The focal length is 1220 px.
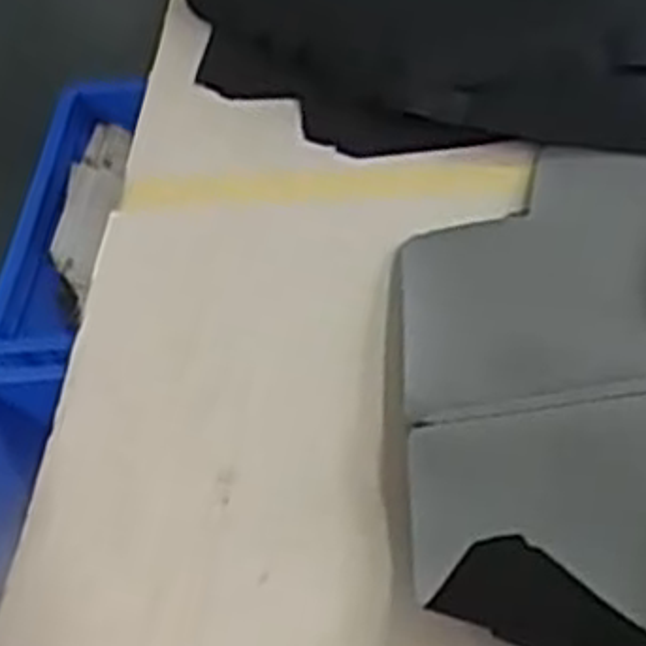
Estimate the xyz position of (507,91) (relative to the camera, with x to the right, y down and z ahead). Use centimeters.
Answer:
(7.0, -8.8, 46.8)

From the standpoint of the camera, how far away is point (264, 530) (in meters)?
0.33

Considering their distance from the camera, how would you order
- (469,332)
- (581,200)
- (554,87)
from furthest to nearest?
(554,87), (581,200), (469,332)

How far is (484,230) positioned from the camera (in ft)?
1.38

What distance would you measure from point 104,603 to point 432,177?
21.0 cm

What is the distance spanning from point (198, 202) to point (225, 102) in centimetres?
6.9

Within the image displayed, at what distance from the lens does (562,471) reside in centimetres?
32.7

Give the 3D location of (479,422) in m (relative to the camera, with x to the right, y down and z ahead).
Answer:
(0.044, 0.028, 0.342)

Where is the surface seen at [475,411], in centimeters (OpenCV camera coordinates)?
(4.3, 2.5, 34.5)

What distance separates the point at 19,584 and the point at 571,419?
0.515ft

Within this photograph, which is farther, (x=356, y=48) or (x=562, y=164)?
(x=356, y=48)

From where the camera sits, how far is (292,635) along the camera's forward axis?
306 mm

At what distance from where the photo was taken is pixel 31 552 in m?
0.34

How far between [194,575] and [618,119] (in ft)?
0.80

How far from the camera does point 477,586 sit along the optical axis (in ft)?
0.90

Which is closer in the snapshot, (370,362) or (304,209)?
(370,362)

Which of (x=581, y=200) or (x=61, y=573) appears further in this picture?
(x=581, y=200)

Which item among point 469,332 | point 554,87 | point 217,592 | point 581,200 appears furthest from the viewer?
point 554,87

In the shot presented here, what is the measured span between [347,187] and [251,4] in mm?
119

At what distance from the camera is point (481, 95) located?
46.9cm

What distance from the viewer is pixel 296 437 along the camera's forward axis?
35.6 cm

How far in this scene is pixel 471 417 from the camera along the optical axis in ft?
1.13

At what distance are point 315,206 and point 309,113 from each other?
61 mm
